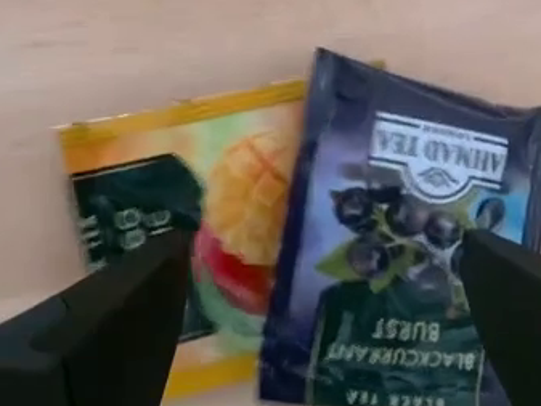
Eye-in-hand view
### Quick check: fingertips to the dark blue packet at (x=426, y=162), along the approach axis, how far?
1.4 cm or so.

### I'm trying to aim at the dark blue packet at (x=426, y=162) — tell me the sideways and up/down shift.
Roughly 2.2 cm right and 1.6 cm up.

